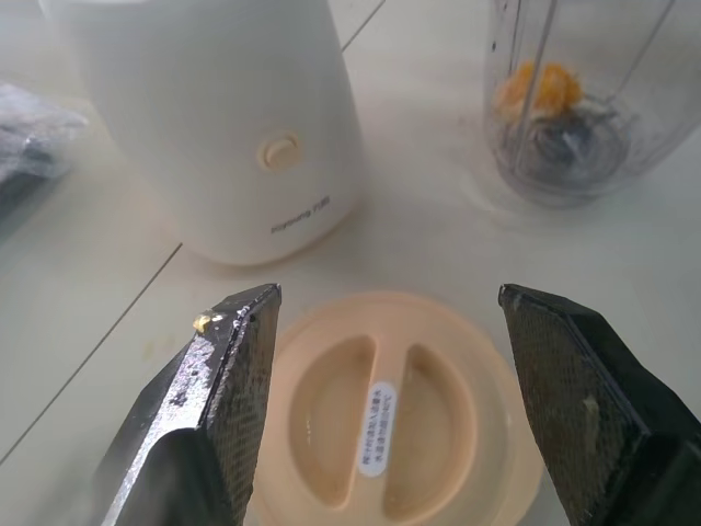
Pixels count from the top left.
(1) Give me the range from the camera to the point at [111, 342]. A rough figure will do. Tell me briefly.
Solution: That's 25cm.
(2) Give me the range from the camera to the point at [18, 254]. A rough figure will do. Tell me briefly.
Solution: That's 30cm.
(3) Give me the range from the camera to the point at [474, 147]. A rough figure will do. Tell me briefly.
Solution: That's 29cm.
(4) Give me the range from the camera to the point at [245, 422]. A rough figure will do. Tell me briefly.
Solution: That's 7cm.
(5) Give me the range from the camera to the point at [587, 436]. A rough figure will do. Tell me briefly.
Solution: That's 7cm.
